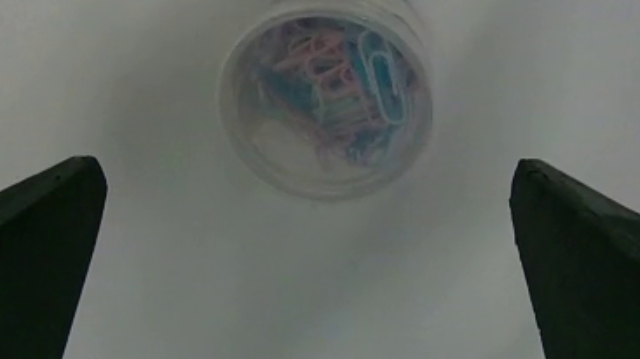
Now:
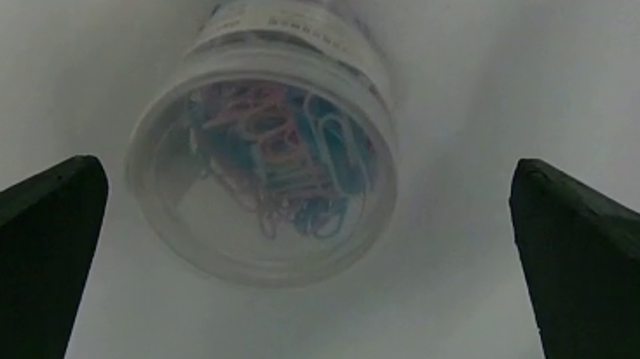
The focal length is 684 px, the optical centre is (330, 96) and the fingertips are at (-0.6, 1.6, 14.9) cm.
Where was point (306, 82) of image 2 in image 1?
[363, 20]
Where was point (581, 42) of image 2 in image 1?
[577, 13]
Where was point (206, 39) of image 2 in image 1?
out of view
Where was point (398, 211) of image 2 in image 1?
[428, 149]
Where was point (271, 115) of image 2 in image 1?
[329, 58]
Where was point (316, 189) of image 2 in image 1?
[366, 121]
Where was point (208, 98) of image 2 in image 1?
[279, 40]
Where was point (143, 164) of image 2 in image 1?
[230, 101]
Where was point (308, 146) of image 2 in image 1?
[360, 82]
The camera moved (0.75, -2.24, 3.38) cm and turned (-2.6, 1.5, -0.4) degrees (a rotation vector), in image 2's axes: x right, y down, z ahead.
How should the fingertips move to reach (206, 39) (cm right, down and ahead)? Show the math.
In image 1: out of view, so can't triangulate
Estimated depth ≈ 15.7 cm
Right of the camera = (x − centre x) × depth ÷ focal length = (206 − 330) × 15.7 ÷ 684 = -2.8 cm
Down from the camera = (y − centre y) × depth ÷ focal length = (39 − 96) × 15.7 ÷ 684 = -1.3 cm
Offset = (right, down, depth) − fingertips = (-2.8, -1.3, 15.7) − (-0.6, 1.6, 14.9) = (-2.2, -2.9, 0.8) cm
If I closed now, would that point be between the fingertips? no
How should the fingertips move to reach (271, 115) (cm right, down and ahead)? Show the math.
In image 1: (329, 58)
Lens distortion: small
Without the rotation = (329, 58) rotated by (2.6, -1.5, 0.4) degrees = (311, 27)
Shift in y = 27 − 115 = -88 px
Pixels from centre = 27 − 96 = -69 px
Depth = (focal length × move down − pixels from centre × move ahead) ÷ shift = (684 × (-2.24) − (-69) × 3.38) ÷ (-88) = (-1532.16 − (-233.22)) ÷ (-88) = -1298.94 ÷ (-88) = 14.8 cm
Right of the camera = (x − centre x) × depth ÷ focal length = (271 − 330) × 14.8 ÷ 684 = -1.3 cm
Down from the camera = (y − centre y) × depth ÷ focal length = (115 − 96) × 14.8 ÷ 684 = 0.4 cm
Offset = (right, down, depth) − fingertips = (-1.3, 0.4, 14.8) − (-0.6, 1.6, 14.9) = (-0.7, -1.2, -0.1) cm
If I closed now, would that point be between the fingertips? maybe
